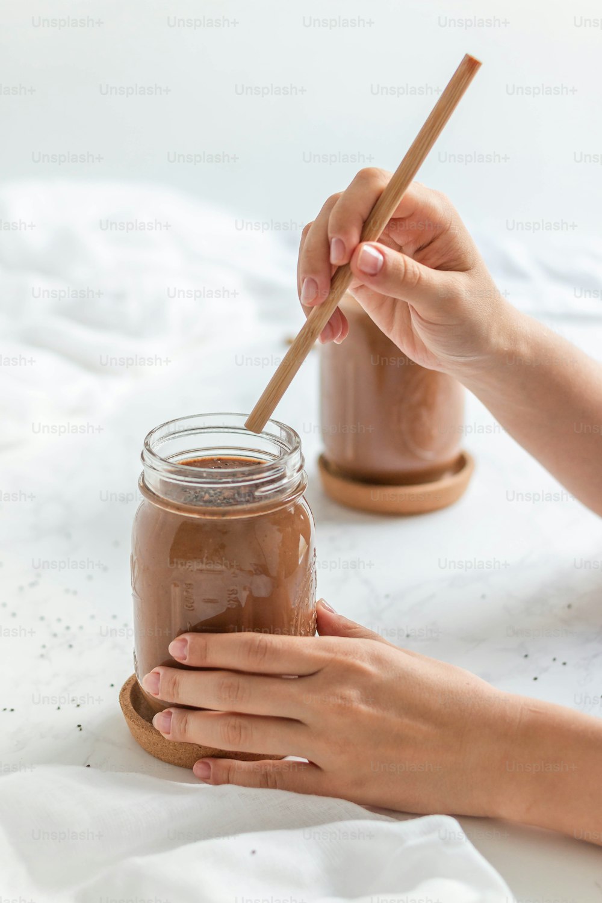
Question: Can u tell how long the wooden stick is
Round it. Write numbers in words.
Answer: nineteen centimetres

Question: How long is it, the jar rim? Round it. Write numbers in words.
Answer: seven centimetres

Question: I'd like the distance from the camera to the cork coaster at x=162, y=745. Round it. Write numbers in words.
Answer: fifty-nine centimetres

